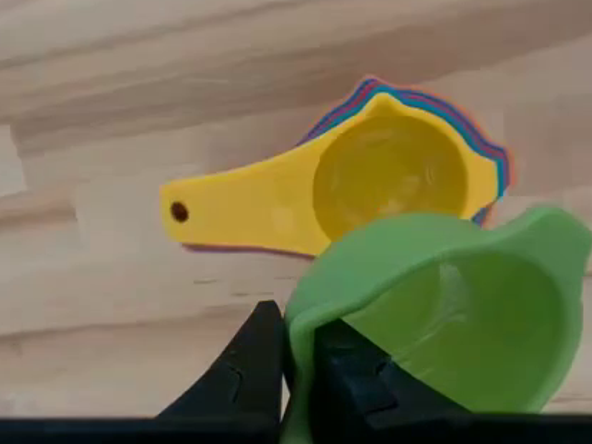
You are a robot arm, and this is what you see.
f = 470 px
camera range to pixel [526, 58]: 23.2 cm
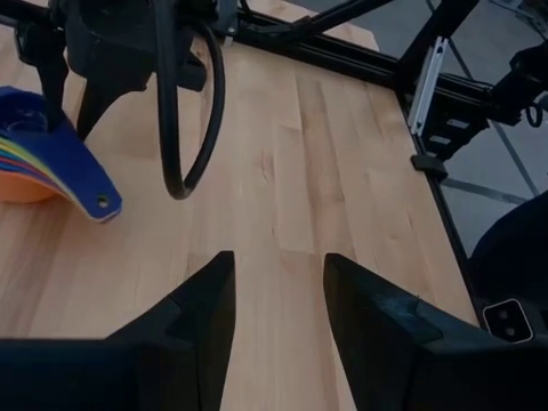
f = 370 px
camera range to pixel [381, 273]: 41.9 cm
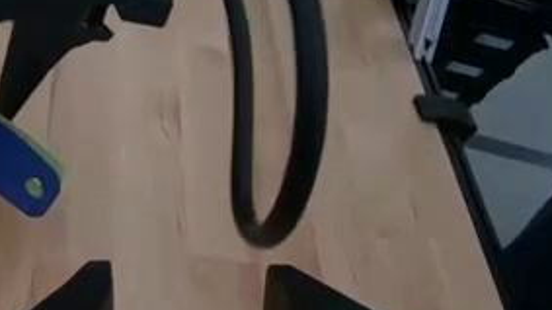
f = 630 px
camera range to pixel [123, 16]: 29.0 cm
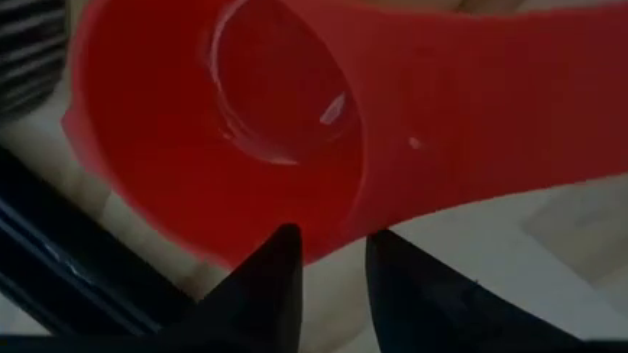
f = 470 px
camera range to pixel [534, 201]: 13.5 cm
